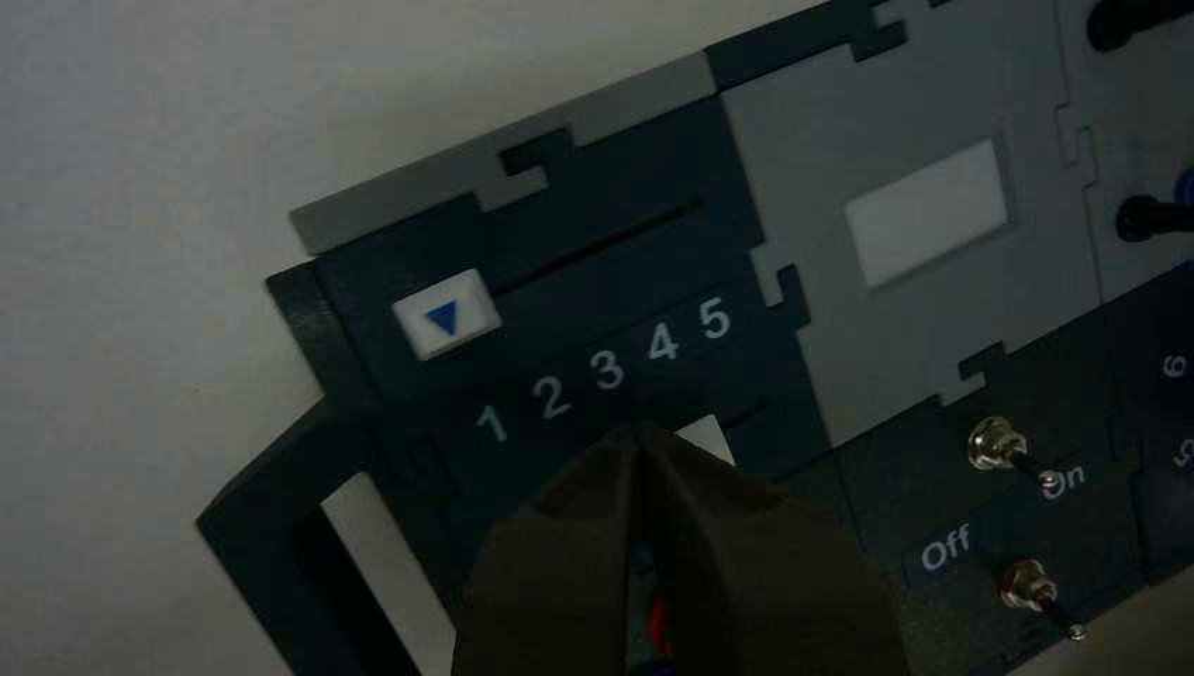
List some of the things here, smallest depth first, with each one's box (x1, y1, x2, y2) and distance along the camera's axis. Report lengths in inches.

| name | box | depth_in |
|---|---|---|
| metal toggle switch | [967, 417, 1063, 490] | 7.0 |
| metal toggle switch | [998, 559, 1088, 642] | 7.6 |

